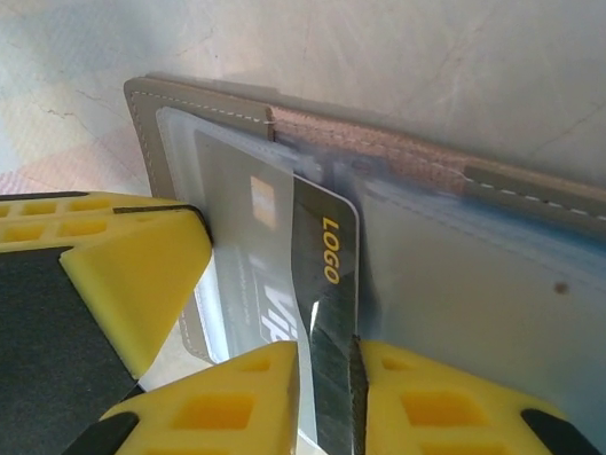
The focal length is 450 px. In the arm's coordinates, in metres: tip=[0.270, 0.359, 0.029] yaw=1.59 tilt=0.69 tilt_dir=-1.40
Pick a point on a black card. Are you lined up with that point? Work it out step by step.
Black card: pixel (322, 301)
Going straight down, the gripper lands at: (353, 334)
Gap right in the image ≈ -0.009 m
Gap up in the image ≈ 0.003 m
Image right, in the arm's axes = (cos(yaw), sin(yaw)) = (cos(1.59), sin(1.59)) = (-0.019, 1.000)
Image up, in the arm's axes = (-sin(yaw), cos(yaw)) = (-1.000, -0.019)
Move = gap right × image right + gap up × image up = -0.009 × (-0.019, 1.000) + 0.003 × (-1.000, -0.019) = (-0.003, -0.009) m
Target = tip + move = (0.270, 0.359) + (-0.003, -0.009) = (0.267, 0.350) m
Distance to move = √((-0.003)² + (-0.009)²) = 0.009 m
Lined up (within 0.02 m)? 0.009 < 0.02, so yes
